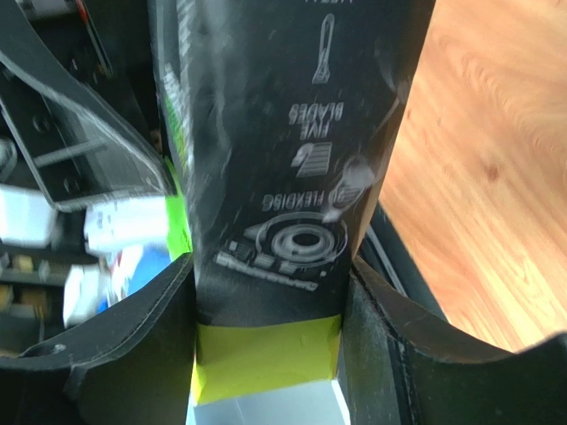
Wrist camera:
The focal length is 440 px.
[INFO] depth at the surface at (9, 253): 0.499 m
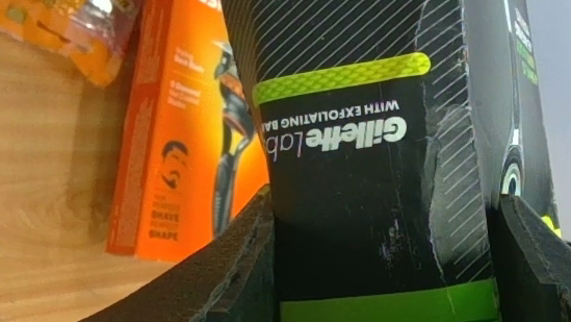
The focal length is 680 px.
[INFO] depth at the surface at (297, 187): 0.123 m
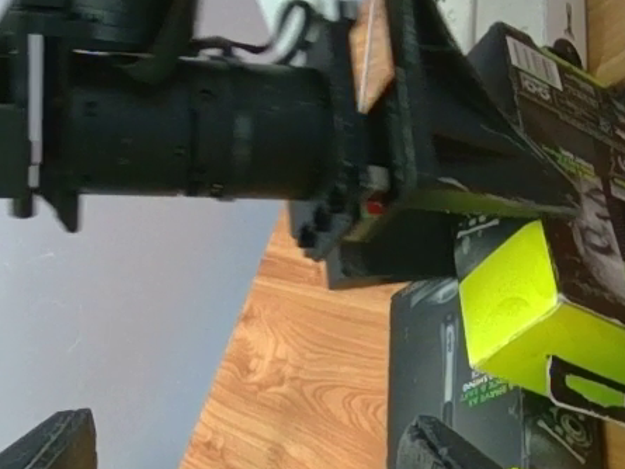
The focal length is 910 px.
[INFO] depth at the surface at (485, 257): 0.398 m
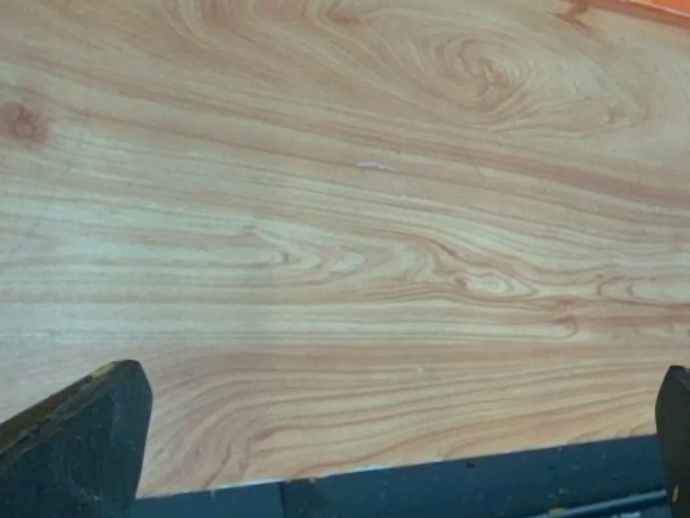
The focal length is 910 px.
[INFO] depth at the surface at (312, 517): 0.350 m
